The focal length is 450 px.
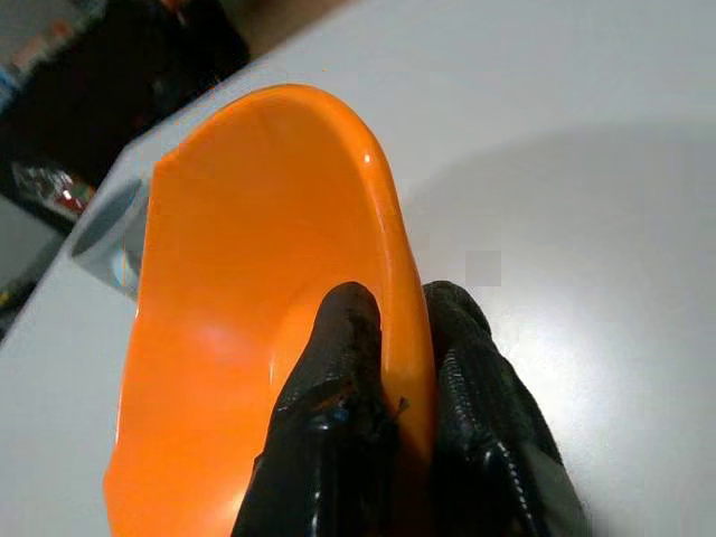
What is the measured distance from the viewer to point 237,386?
19.2 cm

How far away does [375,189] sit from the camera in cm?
7.3

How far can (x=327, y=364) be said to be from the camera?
64 millimetres

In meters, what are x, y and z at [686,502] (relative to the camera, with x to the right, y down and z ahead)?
(0.095, 0.070, 0.132)

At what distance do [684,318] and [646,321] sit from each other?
0.038 feet

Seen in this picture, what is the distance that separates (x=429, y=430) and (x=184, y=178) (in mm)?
136

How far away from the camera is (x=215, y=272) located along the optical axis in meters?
0.185

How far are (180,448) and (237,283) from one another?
0.235 ft

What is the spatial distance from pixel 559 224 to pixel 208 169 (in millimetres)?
156

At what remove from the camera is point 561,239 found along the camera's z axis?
205mm

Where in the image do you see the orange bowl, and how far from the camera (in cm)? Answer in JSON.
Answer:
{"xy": [246, 292], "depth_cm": 18.6}

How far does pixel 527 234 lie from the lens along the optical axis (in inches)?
8.55

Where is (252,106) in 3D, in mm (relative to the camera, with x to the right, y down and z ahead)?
(-27, -39, 113)

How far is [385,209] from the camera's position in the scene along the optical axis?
2.81 inches

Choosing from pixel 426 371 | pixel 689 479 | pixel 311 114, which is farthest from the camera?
pixel 689 479

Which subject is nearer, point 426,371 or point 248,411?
point 426,371

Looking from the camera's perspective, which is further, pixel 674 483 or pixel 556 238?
pixel 556 238

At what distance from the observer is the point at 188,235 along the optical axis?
0.586ft
